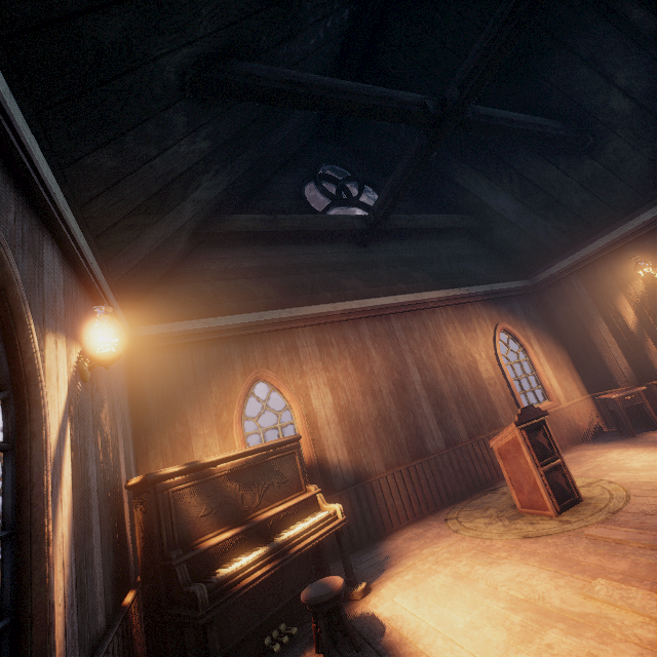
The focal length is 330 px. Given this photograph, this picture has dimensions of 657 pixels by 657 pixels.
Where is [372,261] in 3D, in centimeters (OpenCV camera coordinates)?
(101, -155, 757)

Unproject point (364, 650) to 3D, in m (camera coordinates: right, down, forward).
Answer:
(0.31, 2.70, 2.76)

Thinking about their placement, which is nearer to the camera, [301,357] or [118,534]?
[118,534]

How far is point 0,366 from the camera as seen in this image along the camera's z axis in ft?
5.31

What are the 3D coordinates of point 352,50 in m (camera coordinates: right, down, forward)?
(0.50, -5.72, 6.76)

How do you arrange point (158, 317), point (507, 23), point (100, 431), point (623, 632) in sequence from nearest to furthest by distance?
1. point (623, 632)
2. point (100, 431)
3. point (507, 23)
4. point (158, 317)

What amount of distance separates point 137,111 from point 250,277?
3.41 metres

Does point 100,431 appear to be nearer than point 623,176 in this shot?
Yes

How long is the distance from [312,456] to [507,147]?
753 centimetres

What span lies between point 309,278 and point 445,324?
10.8ft

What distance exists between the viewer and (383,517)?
5406 millimetres

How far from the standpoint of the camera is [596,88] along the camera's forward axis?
5852mm

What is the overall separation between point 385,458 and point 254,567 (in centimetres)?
336

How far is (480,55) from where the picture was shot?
13.9 feet

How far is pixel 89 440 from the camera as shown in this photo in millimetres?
2715

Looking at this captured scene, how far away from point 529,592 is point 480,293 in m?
6.54

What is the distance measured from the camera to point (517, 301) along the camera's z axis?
28.5ft

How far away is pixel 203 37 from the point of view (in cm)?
333

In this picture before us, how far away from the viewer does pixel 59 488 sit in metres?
2.01

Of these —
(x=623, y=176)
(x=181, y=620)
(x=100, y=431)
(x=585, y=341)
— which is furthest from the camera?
(x=585, y=341)

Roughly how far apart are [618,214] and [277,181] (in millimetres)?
7566

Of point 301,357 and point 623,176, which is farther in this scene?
point 623,176

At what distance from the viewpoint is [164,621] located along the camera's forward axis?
2.71 metres
